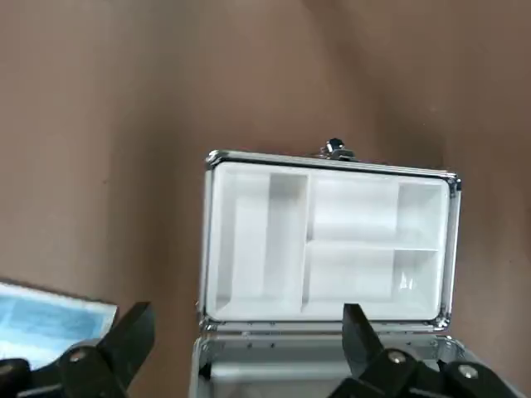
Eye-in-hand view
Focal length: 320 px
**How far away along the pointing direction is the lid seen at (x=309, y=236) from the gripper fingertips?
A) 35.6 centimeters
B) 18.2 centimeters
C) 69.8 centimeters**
B) 18.2 centimeters

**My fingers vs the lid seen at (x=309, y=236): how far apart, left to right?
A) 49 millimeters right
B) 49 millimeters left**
A) 49 millimeters right

